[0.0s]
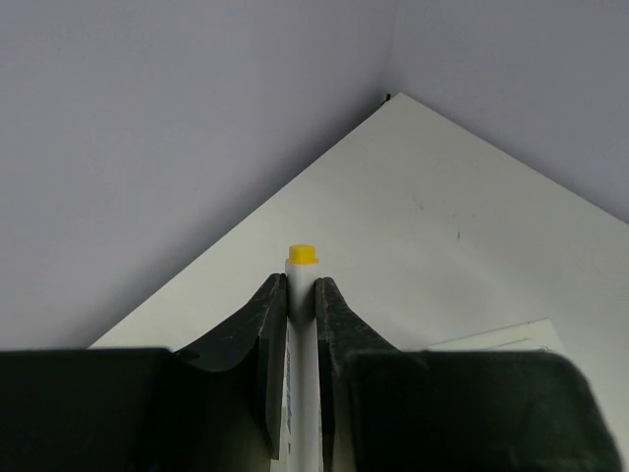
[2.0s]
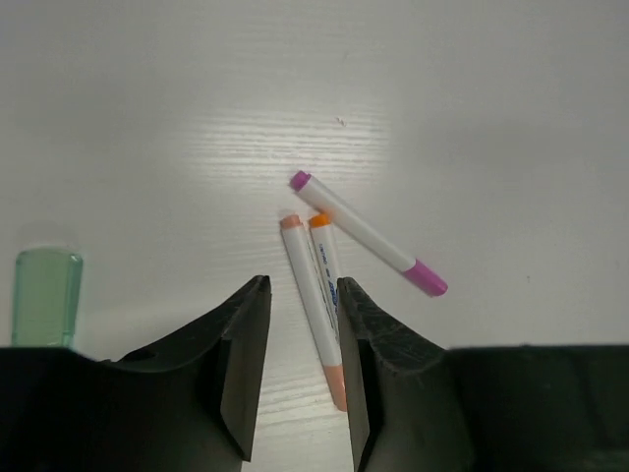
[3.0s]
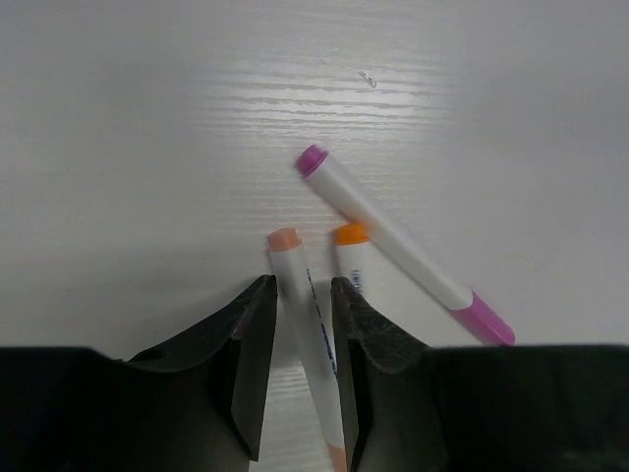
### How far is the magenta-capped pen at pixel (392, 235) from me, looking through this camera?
Around 152 mm.

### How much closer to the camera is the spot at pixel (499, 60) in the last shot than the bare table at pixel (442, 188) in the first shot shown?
277 mm.

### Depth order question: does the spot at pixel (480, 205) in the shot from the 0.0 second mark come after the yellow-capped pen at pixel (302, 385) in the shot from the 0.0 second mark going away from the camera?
Yes.

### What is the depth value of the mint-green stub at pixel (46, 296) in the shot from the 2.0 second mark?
Around 183 mm.

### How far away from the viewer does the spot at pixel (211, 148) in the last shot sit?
Around 141 mm.

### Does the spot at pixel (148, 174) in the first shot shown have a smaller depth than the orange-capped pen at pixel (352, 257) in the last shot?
No.

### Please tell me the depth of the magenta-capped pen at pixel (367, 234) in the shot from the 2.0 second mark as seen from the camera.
Around 237 mm.

